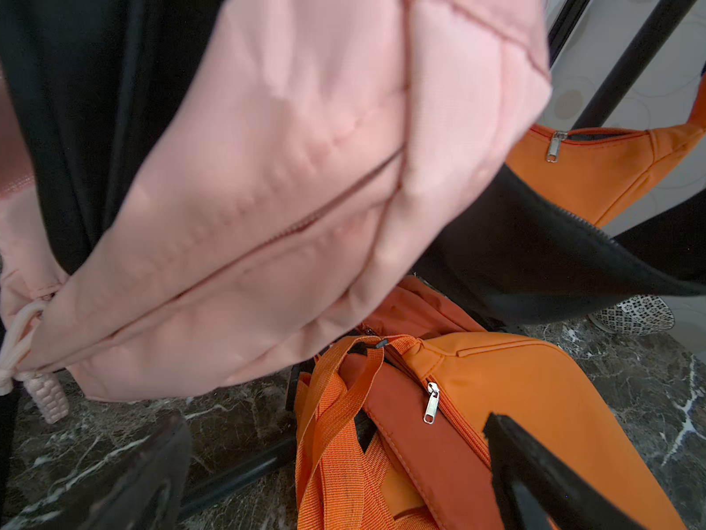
Need the closer of the point at (635, 406) and the point at (199, 500) to the camera.
Answer: the point at (199, 500)
I'd like to know the distance between the point at (685, 425) and the point at (336, 384). In centimeters, please.
Answer: 50.9 centimeters
Of the point at (674, 84) and the point at (603, 459), which one is farther from the camera?
Answer: the point at (674, 84)
The point at (336, 384) closer than the point at (685, 425)?
Answer: yes
Tell me if the point at (592, 148) is beyond 10 centimeters from the camera.
Answer: yes
Work out how far the point at (199, 500) is from the point at (603, 459). In centimeters, please.
Answer: 37.4 centimeters
The point at (592, 148) is how far from the point at (674, 84) (centimeters)?
Answer: 50.5 centimeters
